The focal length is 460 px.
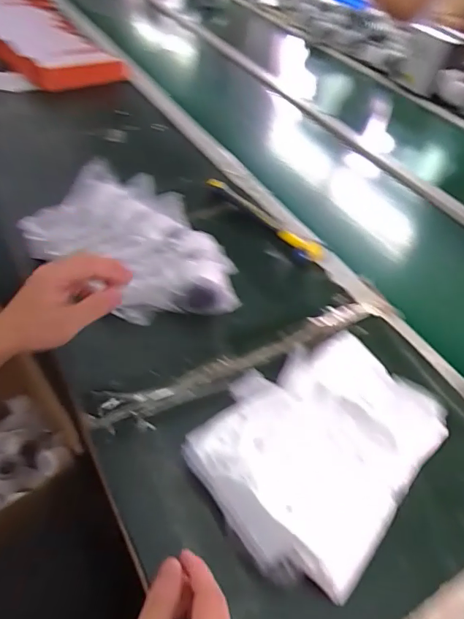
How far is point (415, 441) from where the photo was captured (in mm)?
465

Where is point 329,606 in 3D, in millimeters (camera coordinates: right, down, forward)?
(84, 257, 396)

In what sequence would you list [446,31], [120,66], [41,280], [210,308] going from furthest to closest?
[446,31]
[120,66]
[210,308]
[41,280]

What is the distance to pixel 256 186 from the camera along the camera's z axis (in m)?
0.851

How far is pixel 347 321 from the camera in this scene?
24.89 inches

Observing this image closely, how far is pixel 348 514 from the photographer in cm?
41.5

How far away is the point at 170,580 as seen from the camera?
32.1 cm

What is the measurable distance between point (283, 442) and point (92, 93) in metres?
0.946

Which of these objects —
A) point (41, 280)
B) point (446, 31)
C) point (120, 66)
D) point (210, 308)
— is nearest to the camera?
point (41, 280)

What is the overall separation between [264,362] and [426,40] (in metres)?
1.094

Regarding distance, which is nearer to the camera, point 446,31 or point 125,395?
point 125,395

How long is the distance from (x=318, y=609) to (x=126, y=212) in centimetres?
52.9

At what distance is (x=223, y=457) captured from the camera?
430 mm

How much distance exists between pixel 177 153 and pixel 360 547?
76.6cm

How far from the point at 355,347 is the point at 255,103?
109.7cm

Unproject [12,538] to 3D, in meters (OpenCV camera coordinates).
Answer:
(-0.334, 0.349, 0.695)

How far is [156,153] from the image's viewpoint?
0.915 meters

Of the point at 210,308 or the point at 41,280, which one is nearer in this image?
the point at 41,280

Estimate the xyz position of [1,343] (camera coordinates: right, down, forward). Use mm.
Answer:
(-216, 32, 428)

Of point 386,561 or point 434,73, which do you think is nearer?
point 386,561

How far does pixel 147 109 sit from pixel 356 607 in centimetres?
98.6

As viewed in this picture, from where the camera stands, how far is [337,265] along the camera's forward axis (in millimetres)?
723

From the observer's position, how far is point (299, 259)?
70.6 cm
